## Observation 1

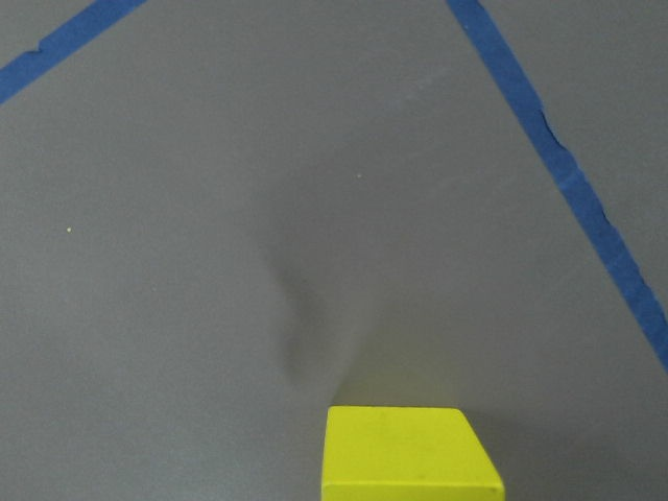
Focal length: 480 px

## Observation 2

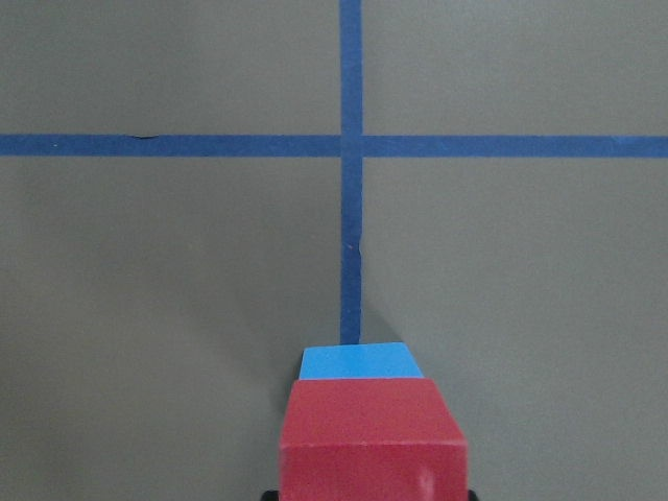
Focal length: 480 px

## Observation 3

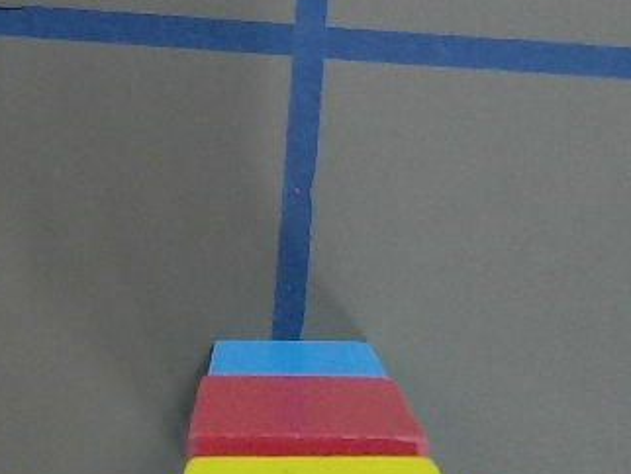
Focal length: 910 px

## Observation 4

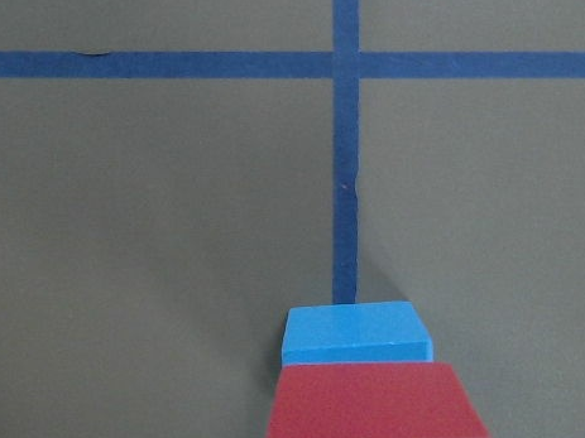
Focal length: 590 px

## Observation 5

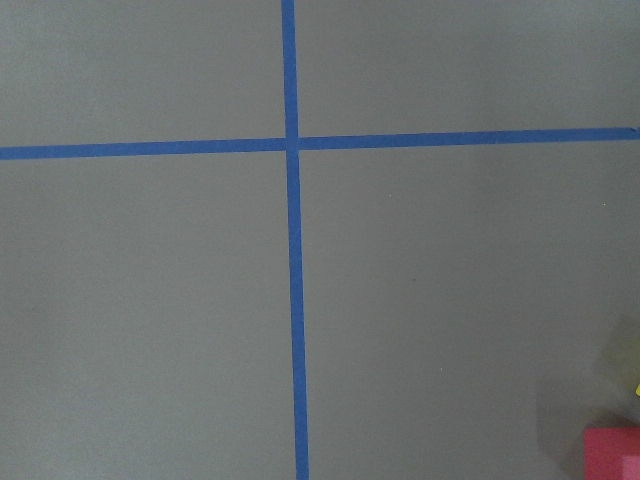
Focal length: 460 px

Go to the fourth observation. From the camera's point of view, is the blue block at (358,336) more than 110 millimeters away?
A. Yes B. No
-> A.
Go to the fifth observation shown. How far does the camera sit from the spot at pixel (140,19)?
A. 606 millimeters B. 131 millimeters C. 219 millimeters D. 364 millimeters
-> D.
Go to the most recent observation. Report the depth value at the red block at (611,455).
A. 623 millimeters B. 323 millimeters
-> B.
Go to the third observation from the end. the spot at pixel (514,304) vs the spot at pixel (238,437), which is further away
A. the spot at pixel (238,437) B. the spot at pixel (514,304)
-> B.
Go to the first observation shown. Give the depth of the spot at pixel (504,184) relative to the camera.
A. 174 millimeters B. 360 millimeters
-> A.
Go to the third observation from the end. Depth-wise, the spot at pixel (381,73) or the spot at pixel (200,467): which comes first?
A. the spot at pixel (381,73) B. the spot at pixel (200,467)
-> B.
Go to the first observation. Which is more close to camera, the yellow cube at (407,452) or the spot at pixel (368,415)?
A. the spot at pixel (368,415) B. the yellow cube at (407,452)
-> B.
